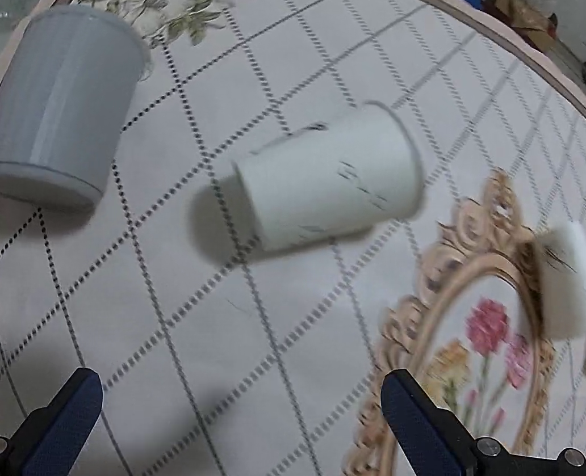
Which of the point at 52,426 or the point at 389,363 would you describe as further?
the point at 389,363

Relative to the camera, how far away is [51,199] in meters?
0.157

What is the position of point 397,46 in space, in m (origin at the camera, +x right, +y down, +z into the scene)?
(0.097, -0.169, 0.268)

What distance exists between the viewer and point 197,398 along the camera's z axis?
0.594ft

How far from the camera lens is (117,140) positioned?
168mm

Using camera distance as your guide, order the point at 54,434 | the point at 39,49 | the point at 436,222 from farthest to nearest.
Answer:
the point at 436,222 > the point at 39,49 > the point at 54,434

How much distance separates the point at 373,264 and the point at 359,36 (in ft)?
0.629

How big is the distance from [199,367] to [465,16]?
1.447 ft

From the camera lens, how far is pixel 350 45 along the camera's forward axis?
25.5 cm

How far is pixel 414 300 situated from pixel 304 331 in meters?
0.079

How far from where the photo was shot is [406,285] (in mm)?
224

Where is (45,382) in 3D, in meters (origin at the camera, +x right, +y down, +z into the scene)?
(-0.148, 0.086, 0.159)

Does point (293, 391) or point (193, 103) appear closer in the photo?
point (293, 391)

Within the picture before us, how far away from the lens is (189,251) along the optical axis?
0.196 metres

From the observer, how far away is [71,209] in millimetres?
177

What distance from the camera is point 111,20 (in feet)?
0.463

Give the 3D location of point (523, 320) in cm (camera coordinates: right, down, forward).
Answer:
(20.1, 6.3, 24.7)

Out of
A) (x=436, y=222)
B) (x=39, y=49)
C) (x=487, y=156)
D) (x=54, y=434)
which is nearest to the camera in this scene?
(x=54, y=434)

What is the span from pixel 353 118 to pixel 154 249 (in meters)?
0.132

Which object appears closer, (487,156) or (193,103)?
(193,103)

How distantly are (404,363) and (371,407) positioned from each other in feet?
0.118

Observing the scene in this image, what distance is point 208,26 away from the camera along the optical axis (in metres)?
0.230

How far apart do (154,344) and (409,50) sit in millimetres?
307
